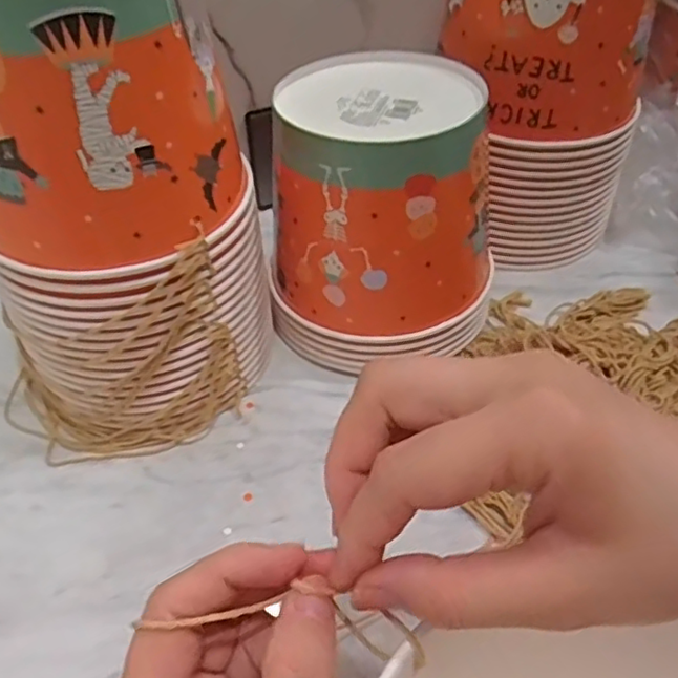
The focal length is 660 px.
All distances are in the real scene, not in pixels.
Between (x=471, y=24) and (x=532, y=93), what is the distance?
62 mm

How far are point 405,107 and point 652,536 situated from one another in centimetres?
30.6

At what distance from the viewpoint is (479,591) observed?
0.186 meters

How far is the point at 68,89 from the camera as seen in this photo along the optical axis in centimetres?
28.4

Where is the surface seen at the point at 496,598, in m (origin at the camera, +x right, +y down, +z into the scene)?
(0.044, 0.073, 0.184)

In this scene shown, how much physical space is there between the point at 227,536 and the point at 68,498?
10.4cm

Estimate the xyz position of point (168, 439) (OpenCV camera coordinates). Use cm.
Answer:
(-10.9, 6.4, 42.2)

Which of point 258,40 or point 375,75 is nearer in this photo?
point 375,75

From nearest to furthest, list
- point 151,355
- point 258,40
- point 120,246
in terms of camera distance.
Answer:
1. point 120,246
2. point 151,355
3. point 258,40

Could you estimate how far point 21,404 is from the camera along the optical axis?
1.472 feet

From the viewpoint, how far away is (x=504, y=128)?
1.547 feet

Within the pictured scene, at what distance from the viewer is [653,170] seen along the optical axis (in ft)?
1.777

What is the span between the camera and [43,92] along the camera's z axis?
28.3 centimetres

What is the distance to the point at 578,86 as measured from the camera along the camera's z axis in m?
0.444

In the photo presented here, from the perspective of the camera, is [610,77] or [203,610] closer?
[203,610]

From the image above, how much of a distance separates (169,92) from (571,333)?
0.869ft

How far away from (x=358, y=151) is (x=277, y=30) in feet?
0.677

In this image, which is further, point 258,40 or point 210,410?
point 258,40

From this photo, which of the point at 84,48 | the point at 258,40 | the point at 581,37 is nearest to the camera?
the point at 84,48

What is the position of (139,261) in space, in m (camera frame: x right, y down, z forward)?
(-0.103, -0.040, 0.341)

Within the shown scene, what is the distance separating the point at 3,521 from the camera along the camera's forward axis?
390mm

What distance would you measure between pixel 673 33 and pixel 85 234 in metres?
0.563

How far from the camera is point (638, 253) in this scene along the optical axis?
1.826 ft
